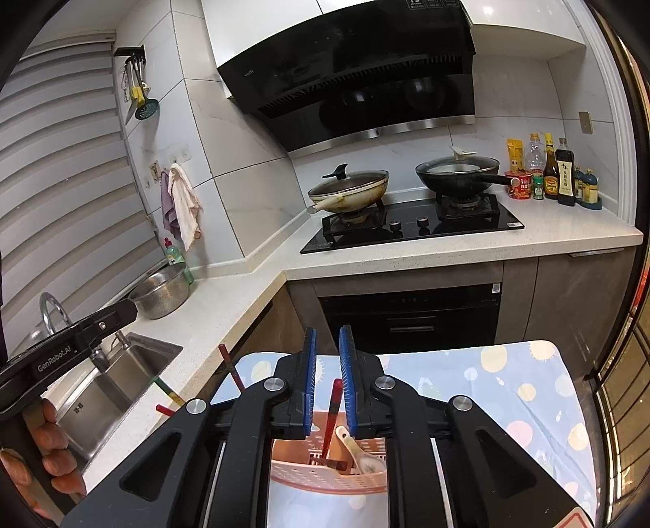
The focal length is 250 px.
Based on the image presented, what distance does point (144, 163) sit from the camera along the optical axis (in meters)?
0.778

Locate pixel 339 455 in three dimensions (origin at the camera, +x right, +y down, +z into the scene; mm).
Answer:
(14, 211, 237)

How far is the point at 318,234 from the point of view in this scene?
0.998 m

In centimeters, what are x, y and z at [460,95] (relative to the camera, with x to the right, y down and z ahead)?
(52.3, -69.5, 69.7)

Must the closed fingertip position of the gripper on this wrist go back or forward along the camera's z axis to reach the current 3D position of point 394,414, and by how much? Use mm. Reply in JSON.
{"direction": "back", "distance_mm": 66}

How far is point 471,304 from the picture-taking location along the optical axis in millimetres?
666

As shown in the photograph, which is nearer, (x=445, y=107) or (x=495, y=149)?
(x=445, y=107)

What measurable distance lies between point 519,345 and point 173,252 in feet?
3.751

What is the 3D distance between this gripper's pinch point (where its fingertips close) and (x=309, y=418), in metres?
0.063

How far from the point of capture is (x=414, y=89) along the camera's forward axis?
0.740 meters

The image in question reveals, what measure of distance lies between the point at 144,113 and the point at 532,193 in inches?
61.88

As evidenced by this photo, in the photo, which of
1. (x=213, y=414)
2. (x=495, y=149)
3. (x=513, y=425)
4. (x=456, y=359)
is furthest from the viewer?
(x=495, y=149)

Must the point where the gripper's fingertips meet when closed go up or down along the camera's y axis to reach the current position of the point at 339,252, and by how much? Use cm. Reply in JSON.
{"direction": "up", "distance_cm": 10.0}

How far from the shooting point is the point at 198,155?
2.259 ft

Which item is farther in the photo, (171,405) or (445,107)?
(445,107)

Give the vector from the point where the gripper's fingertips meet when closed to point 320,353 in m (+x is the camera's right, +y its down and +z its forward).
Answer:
(-0.025, 0.288, 0.855)

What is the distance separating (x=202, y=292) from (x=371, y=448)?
790 mm

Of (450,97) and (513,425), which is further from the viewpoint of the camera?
(450,97)

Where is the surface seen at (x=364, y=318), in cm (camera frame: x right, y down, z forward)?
(12.6, 15.2, 82.7)

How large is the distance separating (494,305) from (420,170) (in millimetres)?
521

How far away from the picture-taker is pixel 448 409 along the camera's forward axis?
0.064 metres

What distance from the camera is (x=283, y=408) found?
7.0 cm

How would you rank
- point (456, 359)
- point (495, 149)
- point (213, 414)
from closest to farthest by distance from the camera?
point (213, 414) < point (456, 359) < point (495, 149)

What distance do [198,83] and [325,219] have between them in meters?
0.722

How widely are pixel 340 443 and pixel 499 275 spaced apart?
2.034ft

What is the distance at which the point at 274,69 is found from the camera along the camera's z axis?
65.8cm

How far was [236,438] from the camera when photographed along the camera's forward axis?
5.2 centimetres
